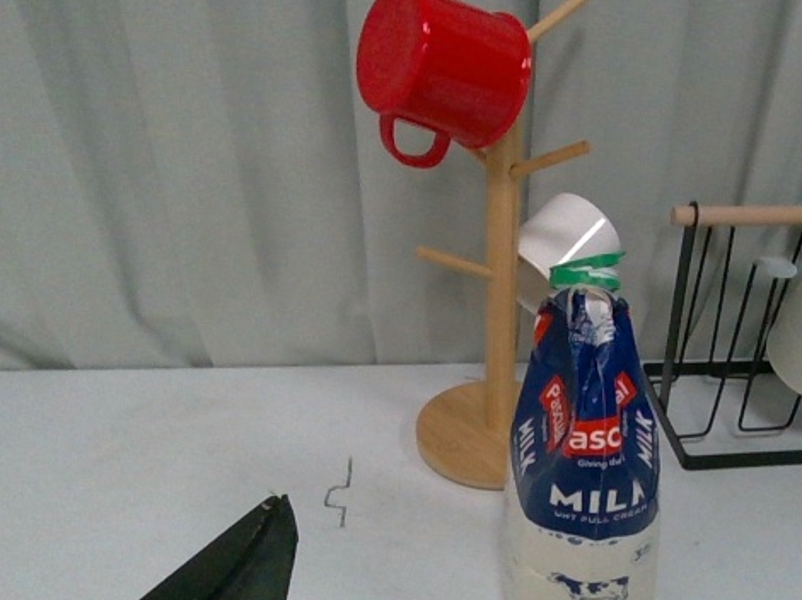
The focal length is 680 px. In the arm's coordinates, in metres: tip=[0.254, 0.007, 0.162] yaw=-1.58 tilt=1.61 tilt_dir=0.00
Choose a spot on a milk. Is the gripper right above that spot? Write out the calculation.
Milk: pixel (581, 503)
Spot straight below the gripper: below the picture
Offset right in the picture ~ 0.028 m
Offset up in the picture ~ 0.138 m
Picture right, in the arm's axes = (cos(yaw), sin(yaw)) = (cos(-1.58), sin(-1.58)) = (-0.009, -1.000)
Picture up, in the arm's axes = (-sin(yaw), cos(yaw)) = (1.000, -0.009)
Move = offset right * picture right + offset up * picture up = 0.028 * (-0.009, -1.000) + 0.138 * (1.000, -0.009) = (0.138, -0.029) m
Goal = tip + move = (0.254, 0.007) + (0.138, -0.029) = (0.392, -0.022) m
Distance to move = sqrt(0.138**2 + (-0.029)**2) = 0.141 m
Lined up (within 0.02 m)? 0.141 >= 0.02, so no
